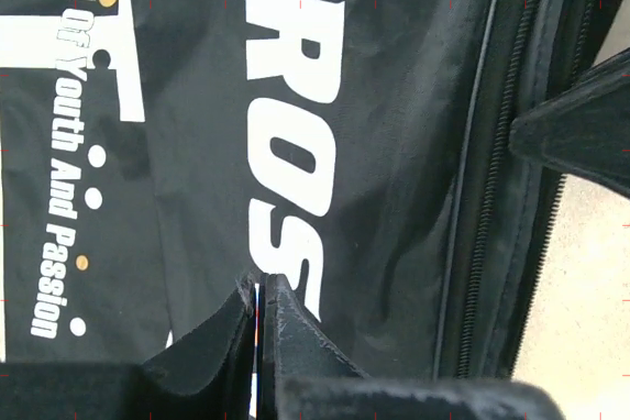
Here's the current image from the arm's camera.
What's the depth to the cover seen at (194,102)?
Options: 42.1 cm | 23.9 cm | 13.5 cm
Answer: 23.9 cm
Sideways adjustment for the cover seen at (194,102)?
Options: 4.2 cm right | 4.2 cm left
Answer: 4.2 cm left
